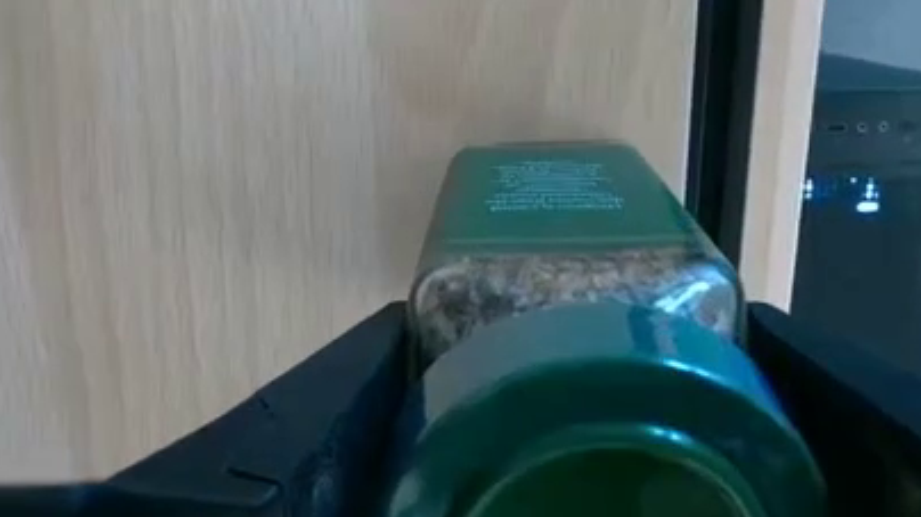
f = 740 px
The estimated depth of the green-capped jar located at (582,372) from the camera is 0.07 metres.
